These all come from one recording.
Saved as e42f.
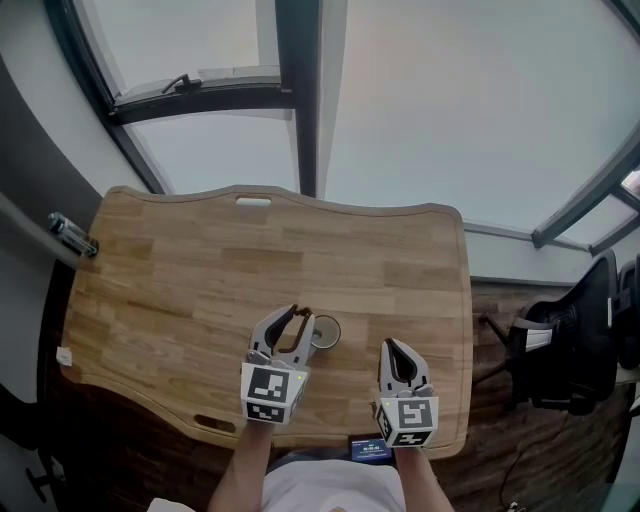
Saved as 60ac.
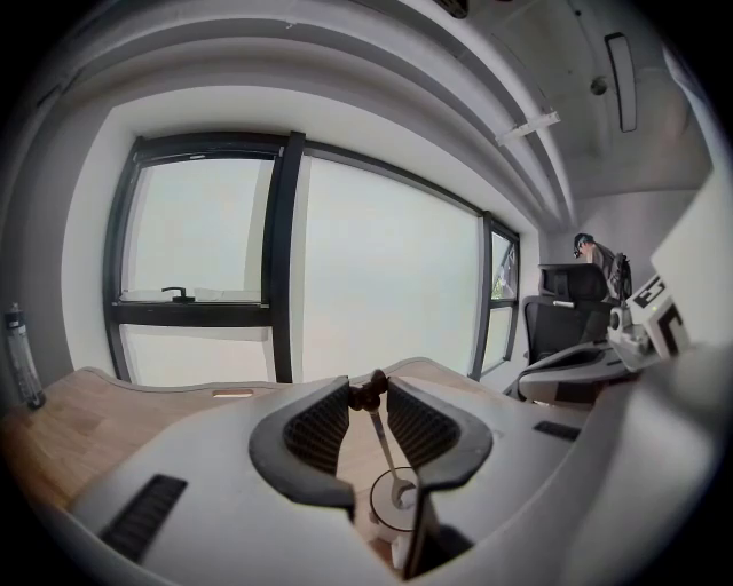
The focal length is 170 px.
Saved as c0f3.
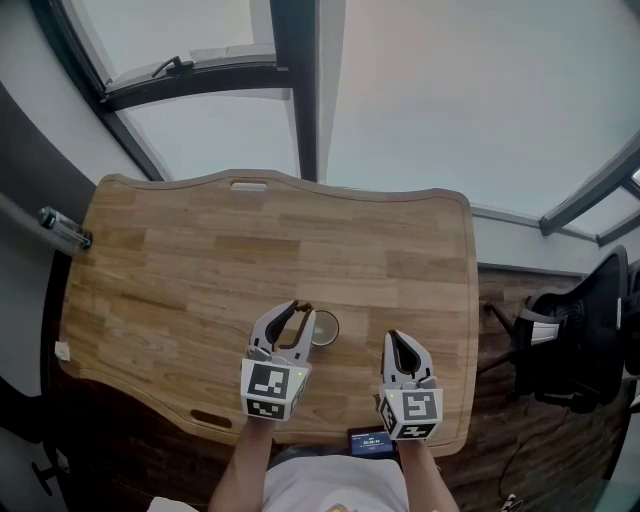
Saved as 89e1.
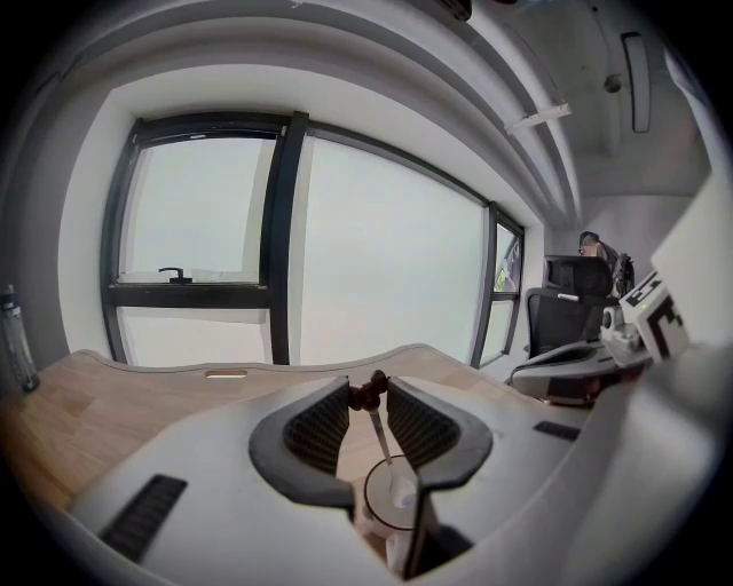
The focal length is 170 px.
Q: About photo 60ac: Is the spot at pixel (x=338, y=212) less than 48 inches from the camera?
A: Yes
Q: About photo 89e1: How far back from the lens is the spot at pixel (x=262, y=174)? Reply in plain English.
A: The camera's distance to the spot at pixel (x=262, y=174) comes out to 25.2 inches.
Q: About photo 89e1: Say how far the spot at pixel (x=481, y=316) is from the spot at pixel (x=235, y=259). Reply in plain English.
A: Going straight from the spot at pixel (x=481, y=316) to the spot at pixel (x=235, y=259) covers 75.6 inches.
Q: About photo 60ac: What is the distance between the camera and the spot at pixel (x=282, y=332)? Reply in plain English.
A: In camera coordinates, the spot at pixel (x=282, y=332) has a depth of 27.5 inches.
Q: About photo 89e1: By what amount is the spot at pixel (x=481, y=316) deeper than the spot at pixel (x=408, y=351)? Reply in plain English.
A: Taking the spot at pixel (x=408, y=351) as the reference, the spot at pixel (x=481, y=316) is farther away by 34.6 inches.
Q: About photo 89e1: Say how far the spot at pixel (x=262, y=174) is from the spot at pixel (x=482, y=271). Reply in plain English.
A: Between the spot at pixel (x=262, y=174) and the spot at pixel (x=482, y=271), the distance is 71.3 inches.
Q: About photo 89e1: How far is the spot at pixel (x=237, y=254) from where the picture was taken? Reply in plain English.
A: As far as I can tell, the spot at pixel (x=237, y=254) is 26.4 inches from the camera.
